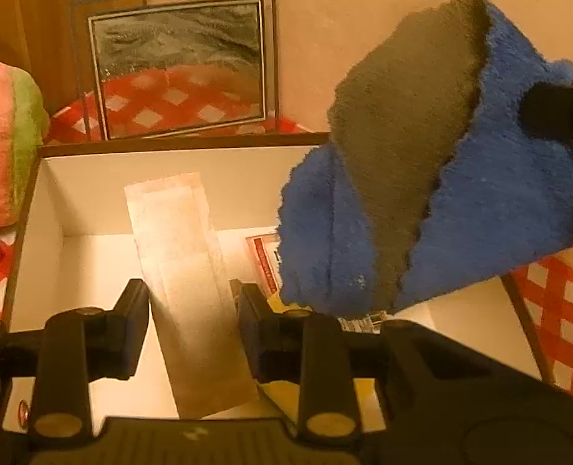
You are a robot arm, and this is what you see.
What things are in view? open box, pale flat packet, blue and grey cloth, other packets, framed panel, black grippers
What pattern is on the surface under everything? red and white checks
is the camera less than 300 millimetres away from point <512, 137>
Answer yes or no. yes
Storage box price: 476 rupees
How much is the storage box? 476 rupees
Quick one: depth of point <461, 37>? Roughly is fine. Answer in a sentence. The image puts point <461, 37> at a depth of 164 millimetres.
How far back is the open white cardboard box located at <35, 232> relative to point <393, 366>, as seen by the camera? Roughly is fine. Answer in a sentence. Along the optical axis, the open white cardboard box located at <35, 232> is offset behind point <393, 366> by 222 millimetres.
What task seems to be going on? moving items into or out of a box
